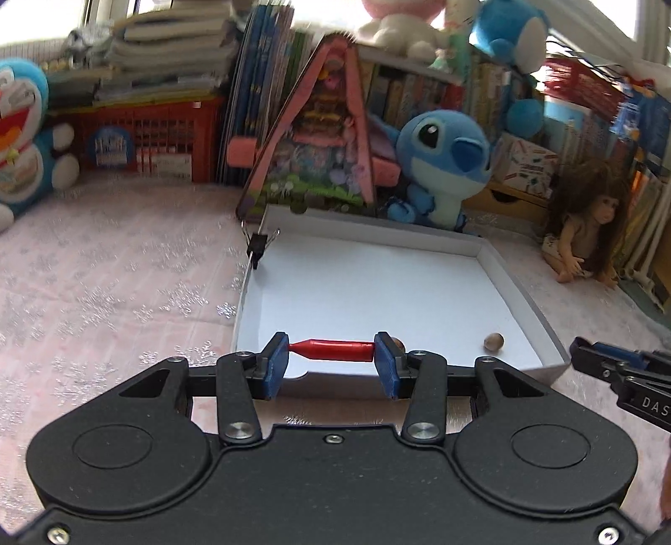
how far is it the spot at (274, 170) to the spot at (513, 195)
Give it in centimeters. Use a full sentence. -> Between the spot at (274, 170) and the spot at (513, 195), the distance is 43.7 centimeters.
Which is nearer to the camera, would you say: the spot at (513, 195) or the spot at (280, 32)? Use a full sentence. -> Measured from the camera, the closer of the spot at (513, 195) and the spot at (280, 32) is the spot at (280, 32).
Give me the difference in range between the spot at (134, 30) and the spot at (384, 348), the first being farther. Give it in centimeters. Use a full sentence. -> The distance from the camera to the spot at (134, 30) minus the distance to the spot at (384, 348) comes out to 15.1 centimeters.
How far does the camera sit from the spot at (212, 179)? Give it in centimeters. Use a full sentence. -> In this image, the depth of the spot at (212, 179) is roughly 44.0 centimeters.
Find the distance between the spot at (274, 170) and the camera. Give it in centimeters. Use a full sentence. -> From the lens, the spot at (274, 170) is about 36.8 centimeters away.
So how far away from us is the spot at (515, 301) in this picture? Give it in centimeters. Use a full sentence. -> The spot at (515, 301) sits 33.0 centimeters from the camera.
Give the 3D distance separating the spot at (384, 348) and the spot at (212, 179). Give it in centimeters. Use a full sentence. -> From the spot at (384, 348) to the spot at (212, 179) it is 41.0 centimeters.
